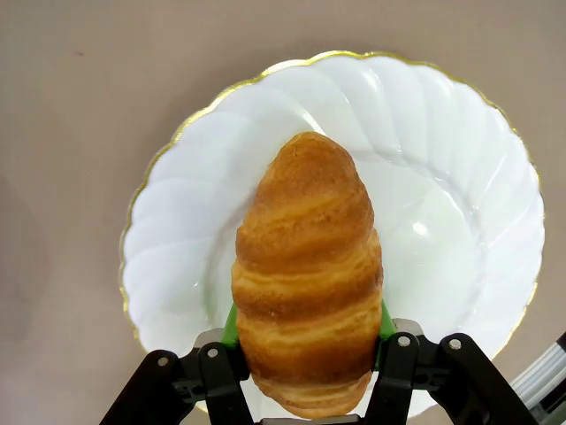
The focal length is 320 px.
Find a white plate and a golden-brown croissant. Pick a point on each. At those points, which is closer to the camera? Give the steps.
White plate: pixel (442, 222), depth ≈ 13.4 cm
Golden-brown croissant: pixel (305, 266), depth ≈ 10.0 cm
Comparison: 10.0 < 13.4
Answer: golden-brown croissant
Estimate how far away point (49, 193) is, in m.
0.129
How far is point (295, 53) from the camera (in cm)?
11.5
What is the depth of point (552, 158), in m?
0.132
